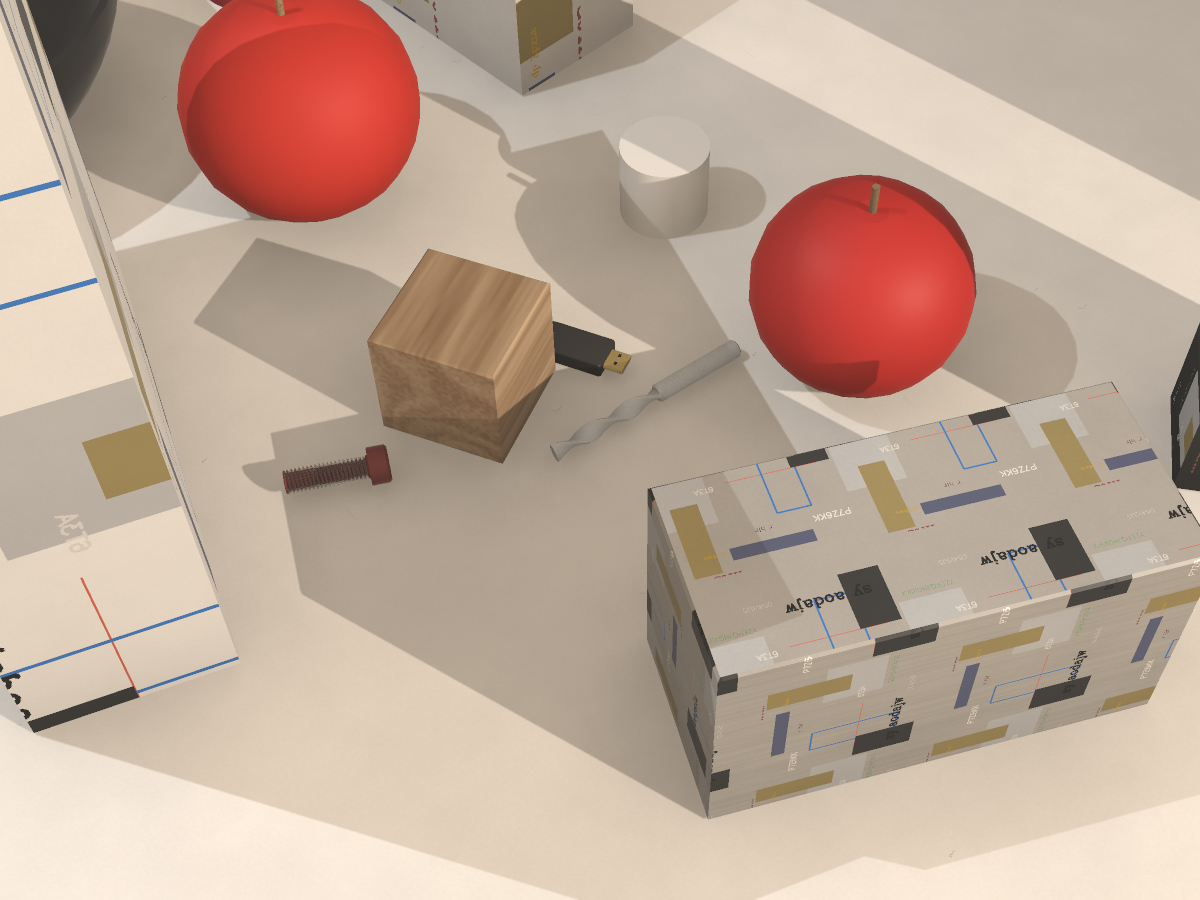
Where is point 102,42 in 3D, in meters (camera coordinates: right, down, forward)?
(-0.176, -0.144, 0.582)

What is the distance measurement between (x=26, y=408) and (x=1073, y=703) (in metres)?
0.29

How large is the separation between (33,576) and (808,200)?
255 millimetres

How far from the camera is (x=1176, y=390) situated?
531 mm

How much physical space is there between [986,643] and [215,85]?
0.31 metres

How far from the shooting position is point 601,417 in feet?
1.77

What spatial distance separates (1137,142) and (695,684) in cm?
31.6

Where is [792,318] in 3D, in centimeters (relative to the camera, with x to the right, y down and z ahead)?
(5.9, -4.0, 50.6)

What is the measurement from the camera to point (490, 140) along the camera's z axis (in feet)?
2.05

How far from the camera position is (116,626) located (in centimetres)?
44.9

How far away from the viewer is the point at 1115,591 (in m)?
0.41

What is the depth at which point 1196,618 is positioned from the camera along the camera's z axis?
488 mm

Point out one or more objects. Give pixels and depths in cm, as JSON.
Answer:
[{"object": "cylinder", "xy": [664, 177], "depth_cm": 56.7}, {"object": "plug", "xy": [587, 351], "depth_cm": 55.0}]

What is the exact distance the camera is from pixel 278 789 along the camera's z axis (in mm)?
460

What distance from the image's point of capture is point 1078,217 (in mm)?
593

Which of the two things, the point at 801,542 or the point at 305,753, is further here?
the point at 305,753

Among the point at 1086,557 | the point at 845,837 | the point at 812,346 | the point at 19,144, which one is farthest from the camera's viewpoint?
the point at 812,346
